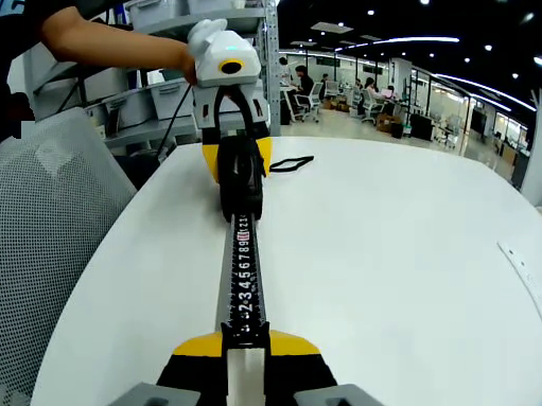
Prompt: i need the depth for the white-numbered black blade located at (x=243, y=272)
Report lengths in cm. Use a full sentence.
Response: The image puts the white-numbered black blade located at (x=243, y=272) at a depth of 15.2 centimetres.

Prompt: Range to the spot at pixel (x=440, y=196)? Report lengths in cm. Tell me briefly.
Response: The depth of the spot at pixel (x=440, y=196) is 32.7 centimetres.

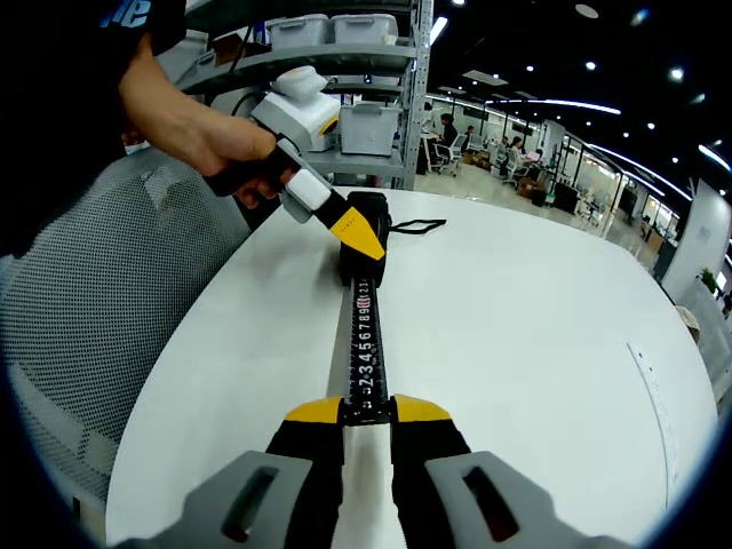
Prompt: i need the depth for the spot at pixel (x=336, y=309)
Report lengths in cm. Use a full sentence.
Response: The image puts the spot at pixel (x=336, y=309) at a depth of 22.8 centimetres.

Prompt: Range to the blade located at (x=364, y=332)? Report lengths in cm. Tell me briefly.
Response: The depth of the blade located at (x=364, y=332) is 15.7 centimetres.

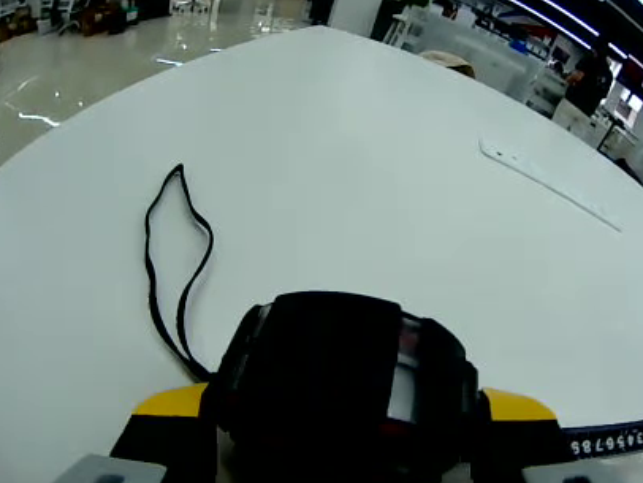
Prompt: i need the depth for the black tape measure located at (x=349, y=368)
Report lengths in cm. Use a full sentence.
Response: The image puts the black tape measure located at (x=349, y=368) at a depth of 7.6 centimetres.

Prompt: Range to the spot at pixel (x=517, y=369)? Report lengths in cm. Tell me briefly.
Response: The depth of the spot at pixel (x=517, y=369) is 17.7 centimetres.

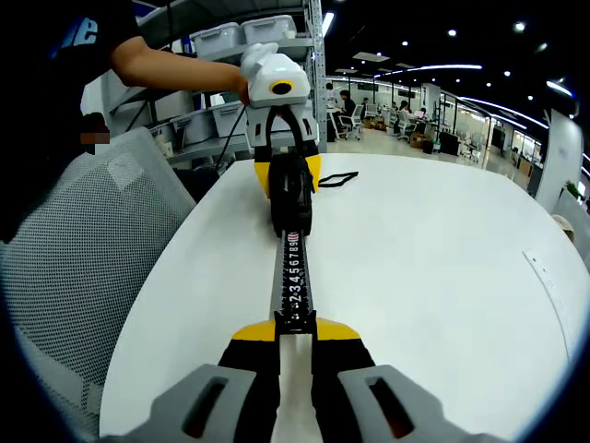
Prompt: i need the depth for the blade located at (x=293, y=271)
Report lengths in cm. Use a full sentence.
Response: The image puts the blade located at (x=293, y=271) at a depth of 15.2 centimetres.

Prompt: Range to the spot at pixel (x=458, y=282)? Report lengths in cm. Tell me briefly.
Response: The depth of the spot at pixel (x=458, y=282) is 15.3 centimetres.

